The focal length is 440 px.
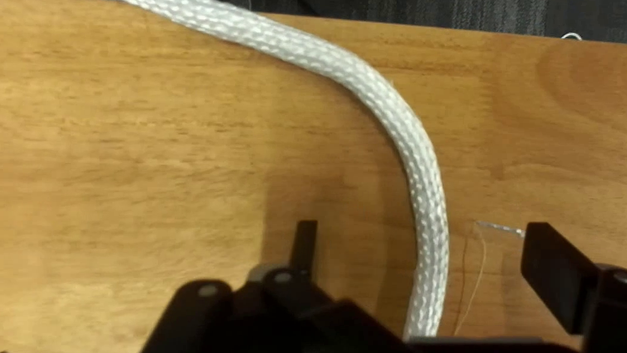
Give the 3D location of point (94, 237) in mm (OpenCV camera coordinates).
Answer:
(-87, 24, 181)

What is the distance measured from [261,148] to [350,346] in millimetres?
112

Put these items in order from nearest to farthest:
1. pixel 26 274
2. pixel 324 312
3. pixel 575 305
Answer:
pixel 324 312, pixel 575 305, pixel 26 274

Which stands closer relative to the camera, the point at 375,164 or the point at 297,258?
the point at 297,258

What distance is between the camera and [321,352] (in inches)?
3.64

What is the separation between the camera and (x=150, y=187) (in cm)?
18.2

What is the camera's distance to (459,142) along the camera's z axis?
0.618 feet

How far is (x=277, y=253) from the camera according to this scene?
0.602 feet

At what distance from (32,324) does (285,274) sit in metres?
0.125

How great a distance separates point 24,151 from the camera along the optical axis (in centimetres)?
18.0

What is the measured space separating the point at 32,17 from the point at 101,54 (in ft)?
0.095

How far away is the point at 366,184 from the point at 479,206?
0.051 m

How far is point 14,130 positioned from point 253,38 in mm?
100

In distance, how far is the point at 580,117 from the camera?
191 millimetres

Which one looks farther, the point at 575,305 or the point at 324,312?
the point at 575,305

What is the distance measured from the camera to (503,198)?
19.0 cm

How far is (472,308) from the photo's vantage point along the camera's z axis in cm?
18.8

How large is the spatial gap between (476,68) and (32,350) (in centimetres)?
21.6

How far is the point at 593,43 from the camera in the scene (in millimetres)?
192

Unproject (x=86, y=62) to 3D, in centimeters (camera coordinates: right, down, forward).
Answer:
(-8.9, -4.5, 18.1)

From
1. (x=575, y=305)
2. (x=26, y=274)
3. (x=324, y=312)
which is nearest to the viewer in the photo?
(x=324, y=312)

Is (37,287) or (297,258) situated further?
(37,287)

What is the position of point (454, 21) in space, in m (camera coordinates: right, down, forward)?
(0.372, -0.407, 1.138)
